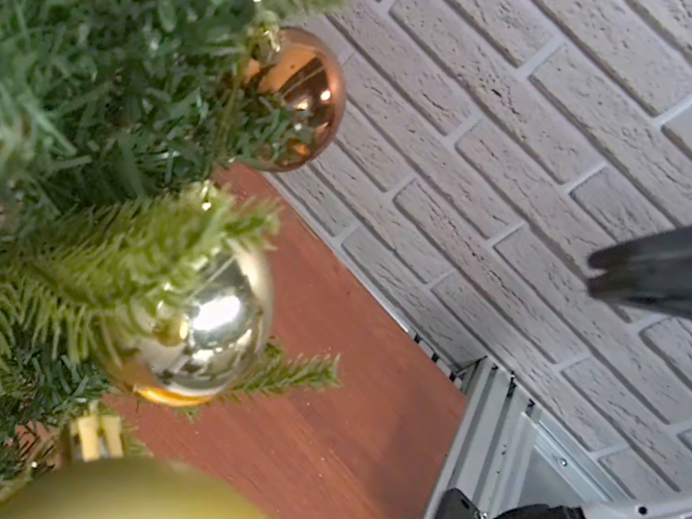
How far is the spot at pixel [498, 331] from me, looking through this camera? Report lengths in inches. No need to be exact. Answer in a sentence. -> The depth of the spot at pixel [498, 331] is 34 inches.
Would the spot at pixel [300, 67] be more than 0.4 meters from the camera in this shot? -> nope
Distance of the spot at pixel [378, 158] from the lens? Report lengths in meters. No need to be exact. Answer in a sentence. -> Along the camera's viewing axis, the spot at pixel [378, 158] is 0.81 meters out.
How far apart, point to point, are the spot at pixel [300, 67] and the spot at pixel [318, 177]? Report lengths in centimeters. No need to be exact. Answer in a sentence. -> The distance from the spot at pixel [300, 67] to the spot at pixel [318, 177] is 63 centimeters.
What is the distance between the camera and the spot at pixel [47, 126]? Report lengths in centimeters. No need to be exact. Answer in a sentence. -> In this image, the depth of the spot at pixel [47, 126] is roughly 9 centimeters.
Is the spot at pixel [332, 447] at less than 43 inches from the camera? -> yep
